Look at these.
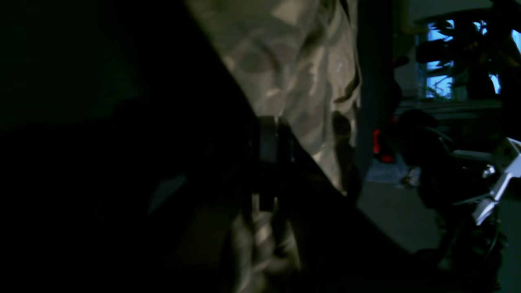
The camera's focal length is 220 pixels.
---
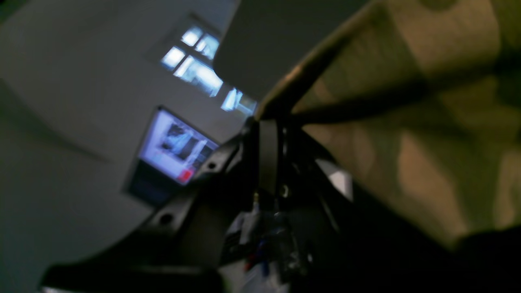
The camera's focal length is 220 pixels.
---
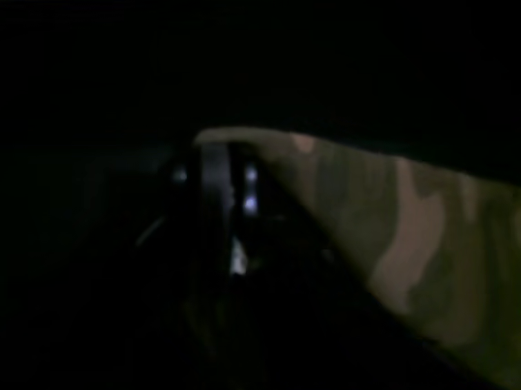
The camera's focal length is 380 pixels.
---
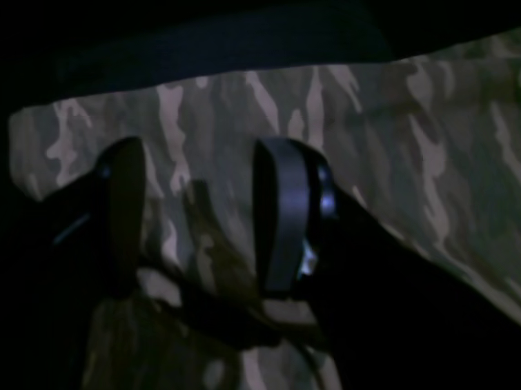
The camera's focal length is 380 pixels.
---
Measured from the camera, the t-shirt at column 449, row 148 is 0.25 meters away.
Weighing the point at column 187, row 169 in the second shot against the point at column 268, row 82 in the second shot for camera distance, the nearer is the point at column 268, row 82 in the second shot.
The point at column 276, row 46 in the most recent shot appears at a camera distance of 0.28 meters.
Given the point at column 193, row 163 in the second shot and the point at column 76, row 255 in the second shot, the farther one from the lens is the point at column 76, row 255 in the second shot.
